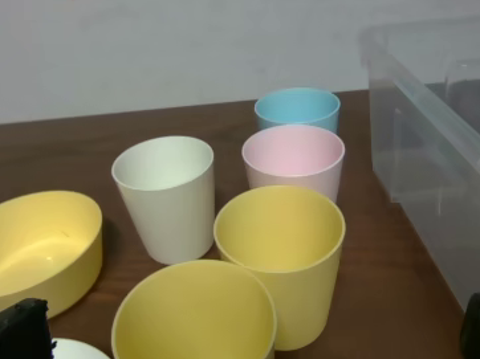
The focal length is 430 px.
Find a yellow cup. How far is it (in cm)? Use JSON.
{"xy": [280, 223], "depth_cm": 29.3}
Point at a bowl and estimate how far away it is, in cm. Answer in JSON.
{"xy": [21, 253], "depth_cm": 37.0}
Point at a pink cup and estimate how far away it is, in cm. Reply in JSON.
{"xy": [292, 153], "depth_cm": 35.6}
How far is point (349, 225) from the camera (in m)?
0.368
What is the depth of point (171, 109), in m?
0.614
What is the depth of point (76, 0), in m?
0.539
